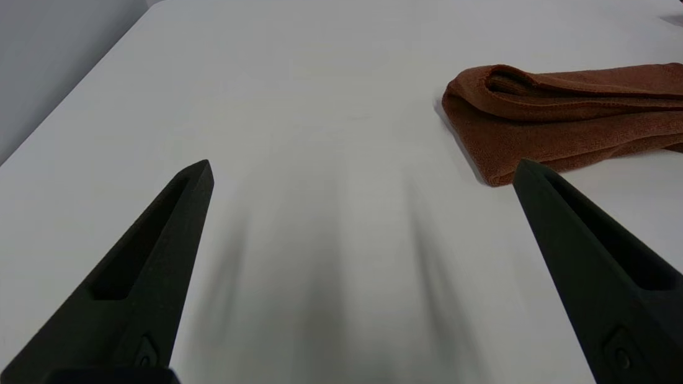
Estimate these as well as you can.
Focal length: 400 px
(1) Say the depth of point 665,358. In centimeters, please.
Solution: 6.6 cm.
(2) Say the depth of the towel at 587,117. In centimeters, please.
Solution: 25.4 cm.
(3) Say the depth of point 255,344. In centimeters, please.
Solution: 18.3 cm.
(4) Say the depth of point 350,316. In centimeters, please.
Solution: 19.1 cm.
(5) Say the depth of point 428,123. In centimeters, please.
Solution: 30.7 cm.
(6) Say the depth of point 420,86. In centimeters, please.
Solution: 34.8 cm.
